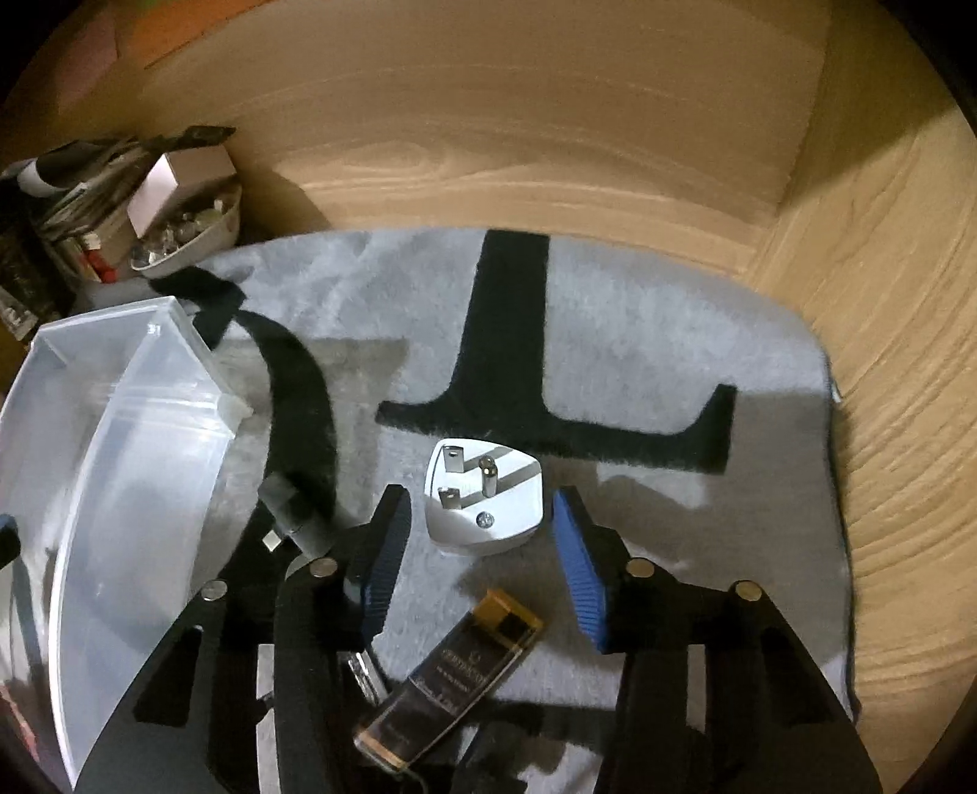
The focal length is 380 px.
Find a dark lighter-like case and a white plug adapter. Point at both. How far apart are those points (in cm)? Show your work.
Dark lighter-like case: at (452, 678), depth ~ 10.0 cm
White plug adapter: at (483, 504), depth ~ 11.6 cm
Offset in the image plane ~ 6.0 cm
Depth offset = 11.6 - 10.0 = 1.6 cm
Straight-line distance = sqrt(offset in the image plane**2 + depth offset**2) = sqrt(6.0**2 + 1.6**2) = 6.2 cm
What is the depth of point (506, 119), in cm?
18.9
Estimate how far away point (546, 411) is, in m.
0.164
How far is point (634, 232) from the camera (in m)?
0.242
